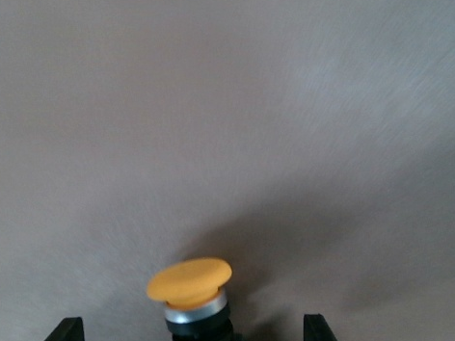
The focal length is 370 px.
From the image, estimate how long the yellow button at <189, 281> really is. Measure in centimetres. It comes to about 3.8cm.
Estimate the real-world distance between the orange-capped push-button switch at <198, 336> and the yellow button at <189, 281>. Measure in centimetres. About 2.4cm, straight-line.
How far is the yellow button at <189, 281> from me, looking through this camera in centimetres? The yellow button at <189, 281> sits about 16.4cm away.
